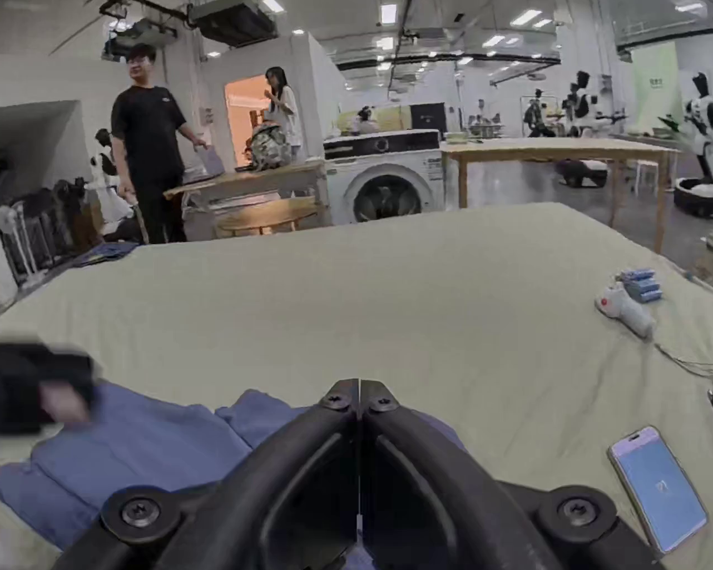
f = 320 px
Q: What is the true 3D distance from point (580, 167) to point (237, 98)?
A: About 6.59 m.
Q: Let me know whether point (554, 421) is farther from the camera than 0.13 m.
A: Yes.
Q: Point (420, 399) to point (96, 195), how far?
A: About 5.60 m.
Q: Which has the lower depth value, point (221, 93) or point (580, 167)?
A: Point (580, 167).
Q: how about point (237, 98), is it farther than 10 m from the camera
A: No.
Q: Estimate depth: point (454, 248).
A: About 0.79 m.
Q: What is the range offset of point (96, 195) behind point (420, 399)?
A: About 3.38 m.
